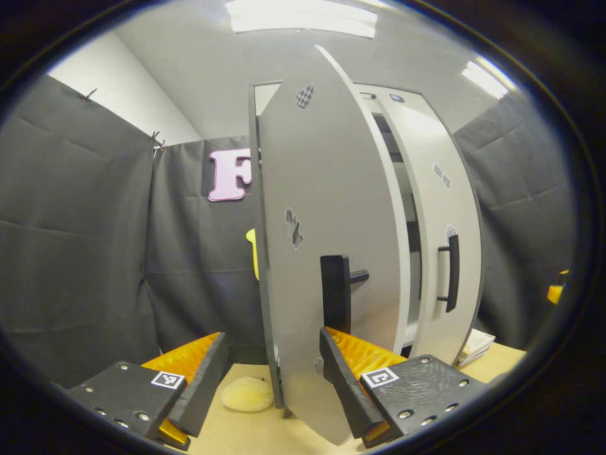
How do pixel 184,138 and pixel 196,133 compare, which is closer to the camera?
Answer: pixel 184,138
how far is it pixel 273,206 to pixel 134,232
Answer: approximately 798 mm
Quick one: depth of pixel 134,232?
Answer: approximately 694 mm
Give the depth of pixel 211,171 relative to the camera.
Answer: approximately 960 mm
Is pixel 273,206 less than 700 mm from the camera?
Answer: yes
